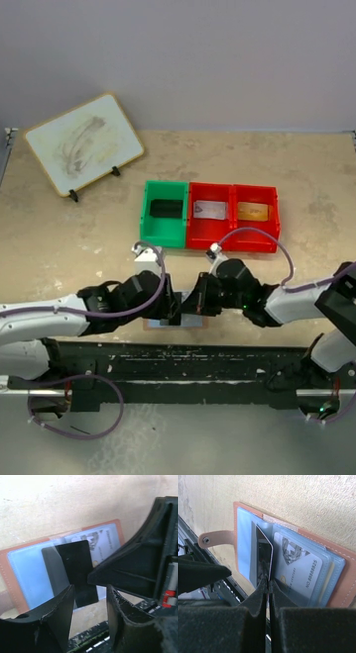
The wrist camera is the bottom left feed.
| the black card at x=75, y=565 lateral offset from jaws (cm) | left 1.9 |
| the black card at x=75, y=565 axial distance ahead of gripper (cm) | 3.6 |
